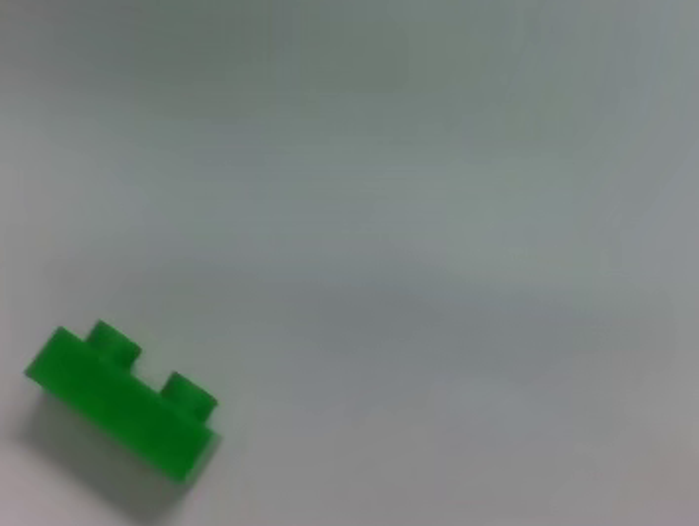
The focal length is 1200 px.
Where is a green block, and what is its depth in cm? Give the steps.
Pixel: (76, 370)
Edges: (51, 338), (211, 451)
Size in pixels = √((211 - 51)² + (451 - 338)²) = 196 px
Actual size ≈ 3.2 cm
Depth = focal length × actual size / size in pixels = 1200 × 3.2 / 196 = 19.6 cm
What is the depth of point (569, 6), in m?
0.226
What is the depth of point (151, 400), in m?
0.195
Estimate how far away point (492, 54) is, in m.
0.224
